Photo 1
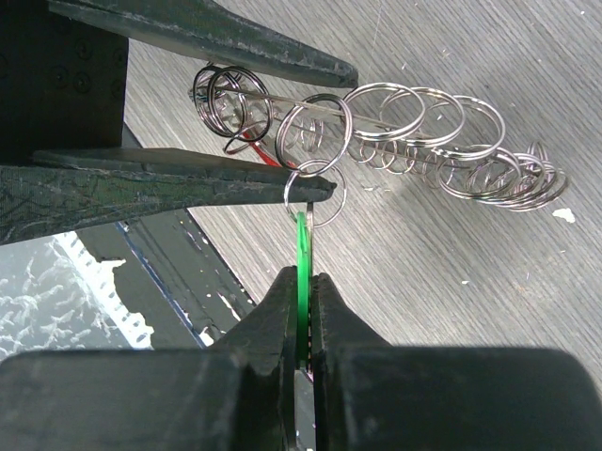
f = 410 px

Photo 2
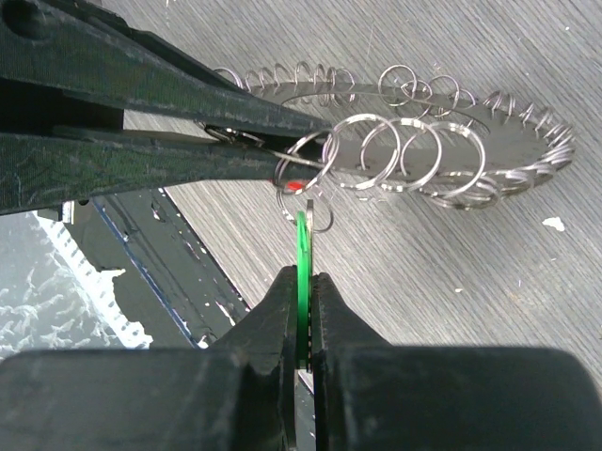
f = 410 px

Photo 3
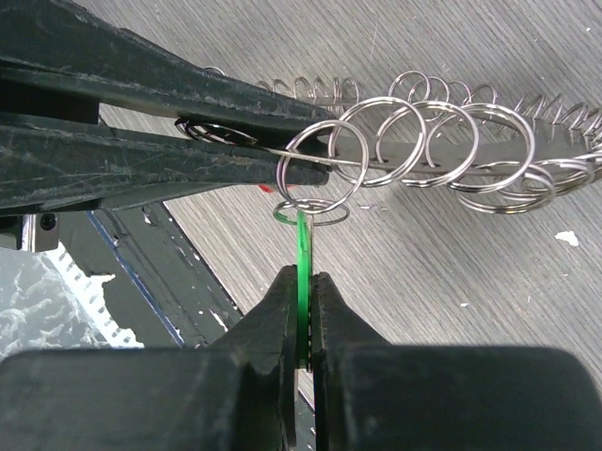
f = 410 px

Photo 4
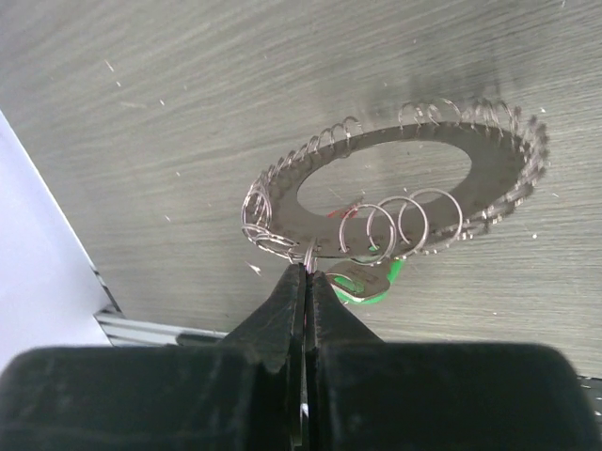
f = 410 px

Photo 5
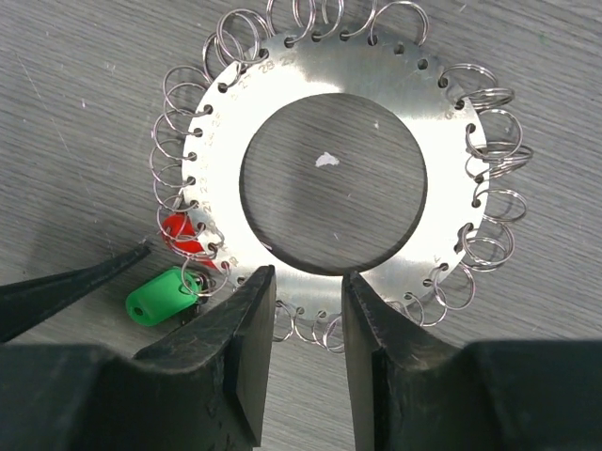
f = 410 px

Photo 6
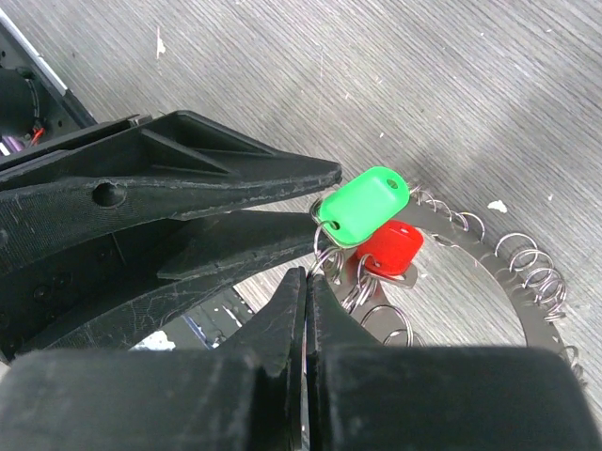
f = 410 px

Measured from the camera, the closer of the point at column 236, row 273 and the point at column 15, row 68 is the point at column 236, row 273.
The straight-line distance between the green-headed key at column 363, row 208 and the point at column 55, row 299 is 11.5 centimetres.
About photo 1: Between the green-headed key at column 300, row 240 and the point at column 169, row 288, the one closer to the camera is the green-headed key at column 300, row 240.
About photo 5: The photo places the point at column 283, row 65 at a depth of 17.3 centimetres.
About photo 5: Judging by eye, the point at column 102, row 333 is 23.9 centimetres from the camera.
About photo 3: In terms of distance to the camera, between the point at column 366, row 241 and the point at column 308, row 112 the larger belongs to the point at column 366, row 241.
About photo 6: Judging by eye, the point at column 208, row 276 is 15.4 centimetres from the camera.
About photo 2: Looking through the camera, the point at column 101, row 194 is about 10.3 centimetres away.
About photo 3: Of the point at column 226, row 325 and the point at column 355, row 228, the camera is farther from the point at column 226, row 325.
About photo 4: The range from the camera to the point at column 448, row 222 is 15.7 centimetres.
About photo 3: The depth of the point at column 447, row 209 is 21.8 centimetres.
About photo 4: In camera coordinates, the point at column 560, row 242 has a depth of 26.8 centimetres.
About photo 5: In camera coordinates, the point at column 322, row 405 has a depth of 23.7 centimetres.
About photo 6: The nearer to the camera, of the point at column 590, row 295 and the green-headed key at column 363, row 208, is the green-headed key at column 363, row 208.
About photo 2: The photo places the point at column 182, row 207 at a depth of 30.5 centimetres.
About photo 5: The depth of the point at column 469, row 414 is 3.6 centimetres.
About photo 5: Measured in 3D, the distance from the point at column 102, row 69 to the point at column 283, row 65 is 8.4 centimetres.
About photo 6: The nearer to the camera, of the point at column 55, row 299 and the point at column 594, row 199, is the point at column 55, row 299.
